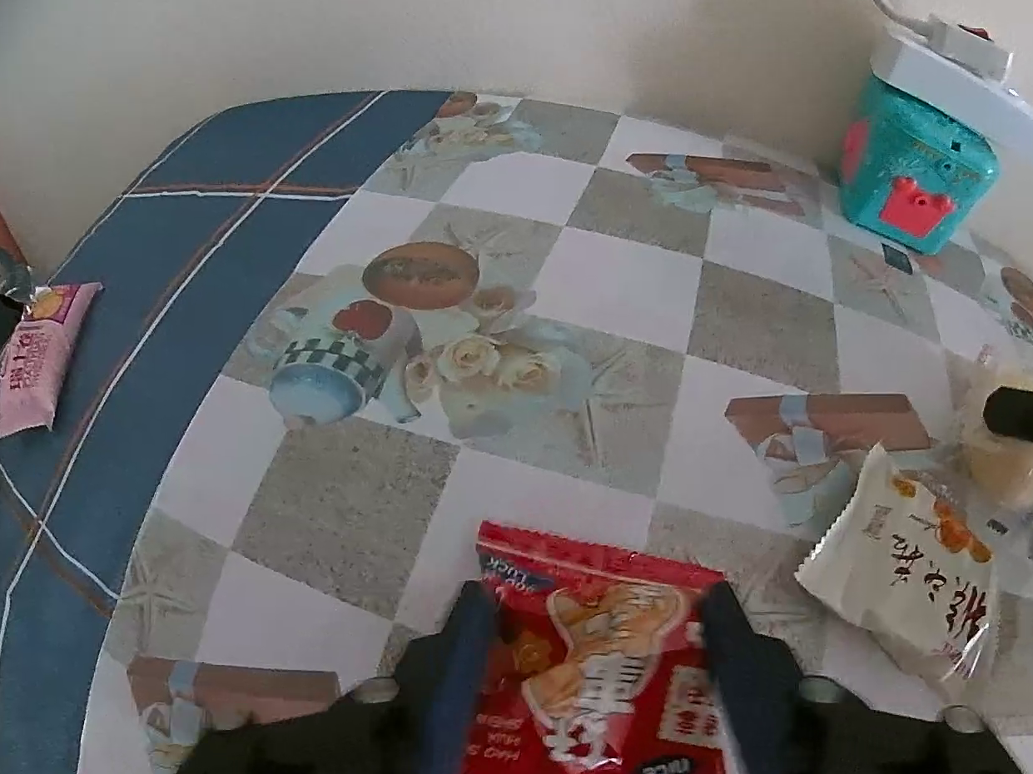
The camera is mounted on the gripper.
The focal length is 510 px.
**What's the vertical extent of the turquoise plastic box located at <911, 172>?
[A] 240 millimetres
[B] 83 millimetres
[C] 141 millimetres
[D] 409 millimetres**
B

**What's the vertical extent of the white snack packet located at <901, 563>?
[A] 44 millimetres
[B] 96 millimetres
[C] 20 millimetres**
C

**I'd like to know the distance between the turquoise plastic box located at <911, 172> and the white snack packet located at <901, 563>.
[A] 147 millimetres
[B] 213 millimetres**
B

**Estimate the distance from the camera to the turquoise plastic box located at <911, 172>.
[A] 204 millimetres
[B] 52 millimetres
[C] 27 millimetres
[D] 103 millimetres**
A

